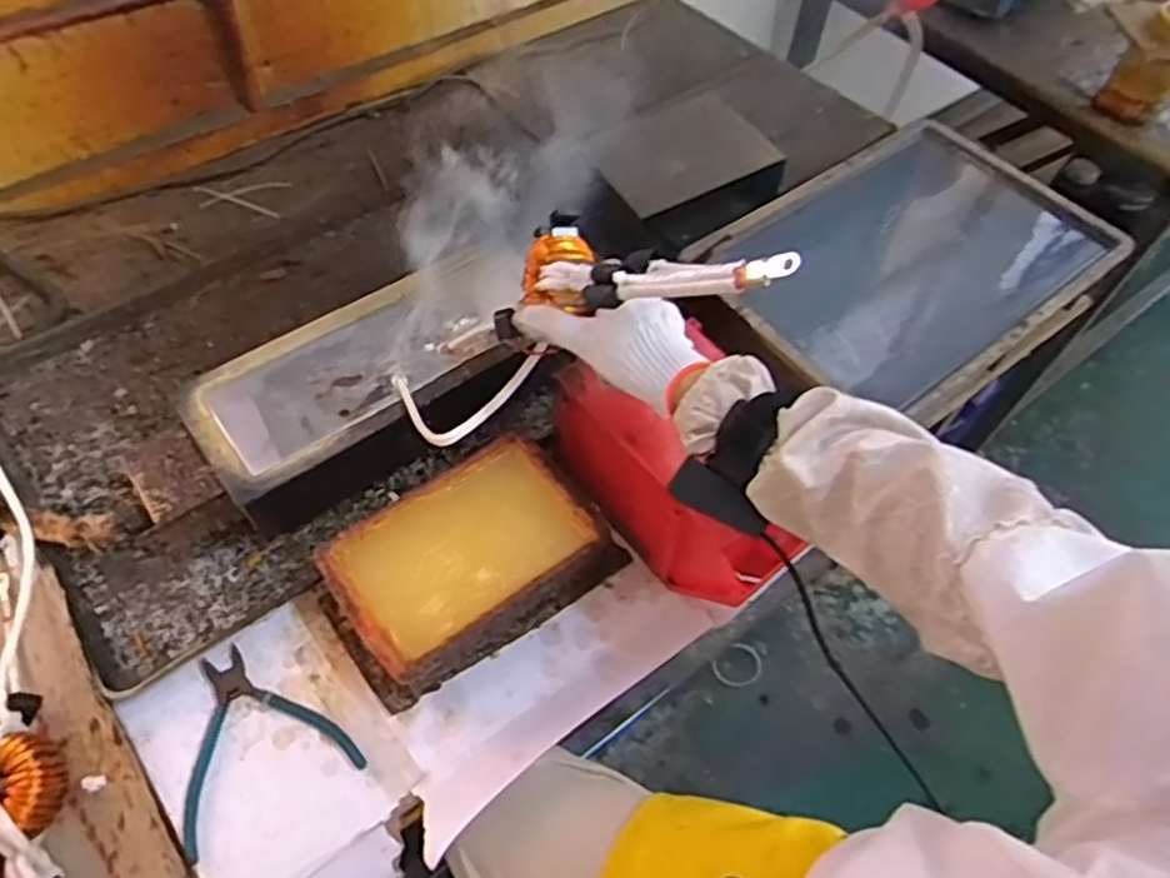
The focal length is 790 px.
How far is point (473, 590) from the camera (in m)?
0.615
